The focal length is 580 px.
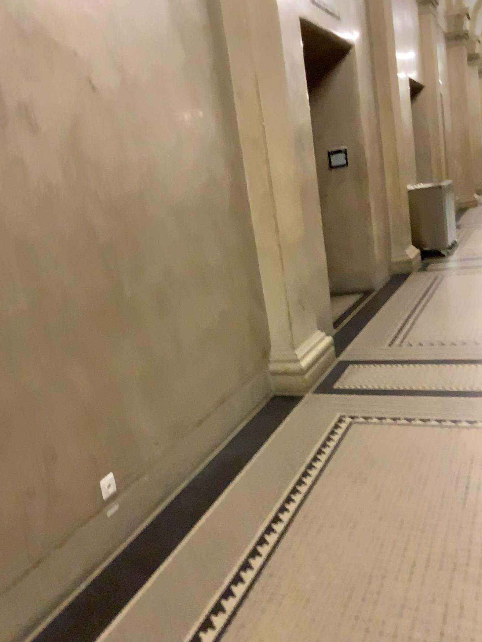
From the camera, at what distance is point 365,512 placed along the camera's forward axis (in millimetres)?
2475

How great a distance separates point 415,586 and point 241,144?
8.99ft

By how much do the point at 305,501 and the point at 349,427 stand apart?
0.81 metres

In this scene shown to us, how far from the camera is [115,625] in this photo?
6.68 ft

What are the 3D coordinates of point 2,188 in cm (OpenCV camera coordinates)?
(-83, -46, 202)

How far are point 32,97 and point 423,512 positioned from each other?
2248 millimetres

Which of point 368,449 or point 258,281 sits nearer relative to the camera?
point 368,449

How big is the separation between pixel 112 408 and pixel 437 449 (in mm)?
1617

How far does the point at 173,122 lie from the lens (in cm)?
307

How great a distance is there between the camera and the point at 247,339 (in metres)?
3.78

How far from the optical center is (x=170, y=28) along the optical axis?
121 inches

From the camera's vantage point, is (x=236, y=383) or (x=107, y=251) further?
(x=236, y=383)

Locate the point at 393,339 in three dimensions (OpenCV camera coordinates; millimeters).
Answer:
(1258, 153, 4833)

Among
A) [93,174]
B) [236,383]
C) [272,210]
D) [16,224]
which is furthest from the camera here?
[272,210]

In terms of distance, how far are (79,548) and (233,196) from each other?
2.27 metres

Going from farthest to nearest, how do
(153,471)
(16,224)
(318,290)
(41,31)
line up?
(318,290)
(153,471)
(41,31)
(16,224)

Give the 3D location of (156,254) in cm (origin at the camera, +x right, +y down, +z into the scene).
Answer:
(-42, -33, 288)

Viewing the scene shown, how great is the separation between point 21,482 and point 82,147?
1.35m

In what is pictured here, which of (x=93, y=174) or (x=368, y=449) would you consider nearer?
(x=93, y=174)

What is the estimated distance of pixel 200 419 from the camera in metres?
3.23

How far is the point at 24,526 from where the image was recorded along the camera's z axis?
207 cm

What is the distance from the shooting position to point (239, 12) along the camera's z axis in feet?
11.5

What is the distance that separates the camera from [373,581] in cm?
206
